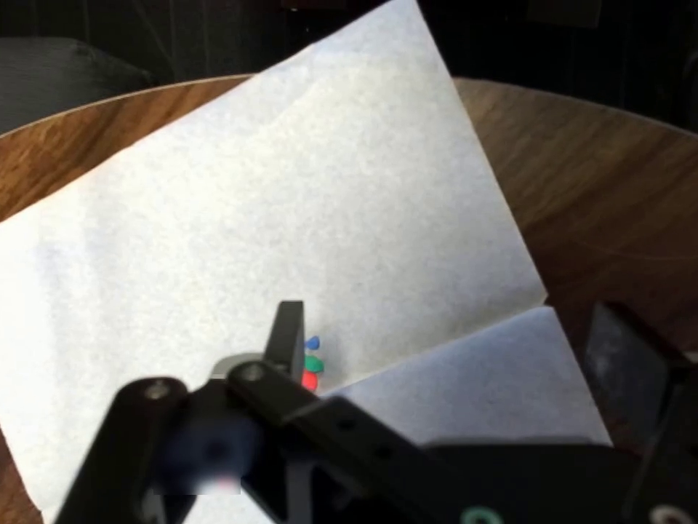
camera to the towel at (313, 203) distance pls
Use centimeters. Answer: 21 centimeters.
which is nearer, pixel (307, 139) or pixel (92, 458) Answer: Pixel (92, 458).
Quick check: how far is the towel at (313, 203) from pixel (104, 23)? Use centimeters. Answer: 131 centimeters.
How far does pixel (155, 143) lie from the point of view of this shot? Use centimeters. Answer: 21 centimeters.
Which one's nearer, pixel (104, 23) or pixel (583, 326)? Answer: Pixel (583, 326).
